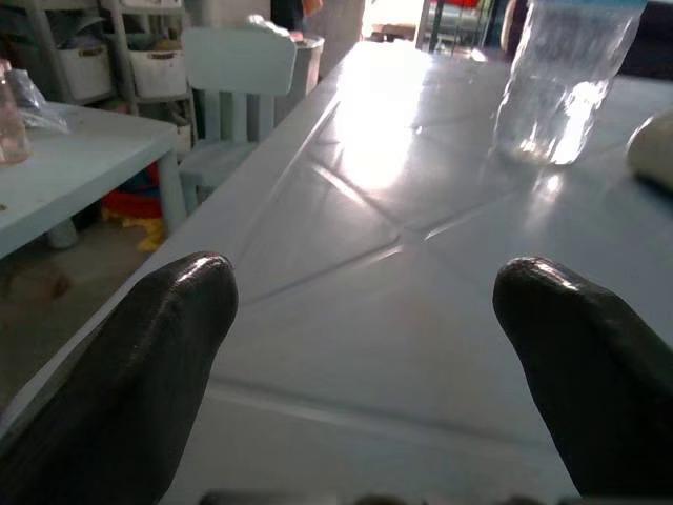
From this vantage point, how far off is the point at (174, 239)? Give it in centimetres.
~17.4 cm.

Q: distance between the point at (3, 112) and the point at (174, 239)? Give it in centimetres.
~83.6 cm.

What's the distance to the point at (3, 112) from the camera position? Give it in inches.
~30.1 in.

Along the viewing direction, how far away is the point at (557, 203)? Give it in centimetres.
~24.9 cm.

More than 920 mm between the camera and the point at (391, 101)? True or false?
False.

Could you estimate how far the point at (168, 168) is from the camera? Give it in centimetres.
~100.4 cm.

